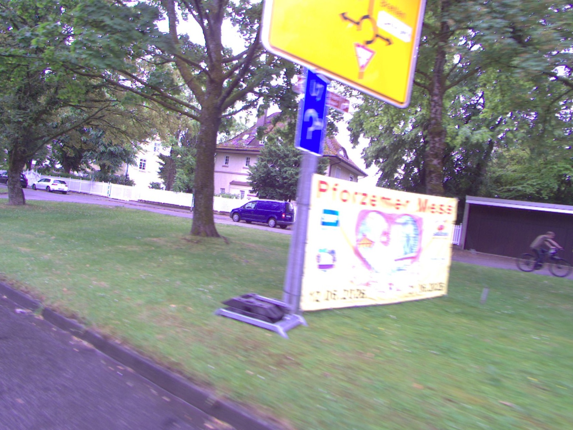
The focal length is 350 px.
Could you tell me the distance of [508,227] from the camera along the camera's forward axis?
75.7 ft

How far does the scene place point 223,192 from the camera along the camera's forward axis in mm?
41401

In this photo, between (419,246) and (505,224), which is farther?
(505,224)

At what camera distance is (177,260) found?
7.88 meters

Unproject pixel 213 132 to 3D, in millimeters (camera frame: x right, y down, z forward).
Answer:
(-2168, -2367, 10672)

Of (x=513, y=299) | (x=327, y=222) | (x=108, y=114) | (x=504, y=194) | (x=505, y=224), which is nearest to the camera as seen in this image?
(x=327, y=222)

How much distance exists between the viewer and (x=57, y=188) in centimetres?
3636

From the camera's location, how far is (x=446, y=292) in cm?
659

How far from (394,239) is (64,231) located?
959 centimetres

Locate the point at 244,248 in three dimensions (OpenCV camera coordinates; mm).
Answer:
(-1201, 924, 10124)

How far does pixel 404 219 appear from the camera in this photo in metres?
5.86

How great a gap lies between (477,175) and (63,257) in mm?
26153

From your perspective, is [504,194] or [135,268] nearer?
[135,268]

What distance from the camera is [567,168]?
79.2 feet

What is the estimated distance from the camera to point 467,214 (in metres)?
22.5

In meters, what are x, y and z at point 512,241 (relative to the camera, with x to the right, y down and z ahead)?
(14.82, 1.67, 22.92)

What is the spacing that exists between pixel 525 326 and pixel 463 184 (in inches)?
900

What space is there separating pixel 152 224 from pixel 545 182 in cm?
2664

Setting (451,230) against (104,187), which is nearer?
(451,230)

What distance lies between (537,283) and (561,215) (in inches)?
657

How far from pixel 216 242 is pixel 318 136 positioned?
6478 millimetres

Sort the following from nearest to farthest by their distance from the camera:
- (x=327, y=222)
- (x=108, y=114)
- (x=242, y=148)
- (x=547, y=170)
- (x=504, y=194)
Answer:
(x=327, y=222) → (x=108, y=114) → (x=547, y=170) → (x=504, y=194) → (x=242, y=148)

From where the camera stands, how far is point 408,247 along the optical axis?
597cm
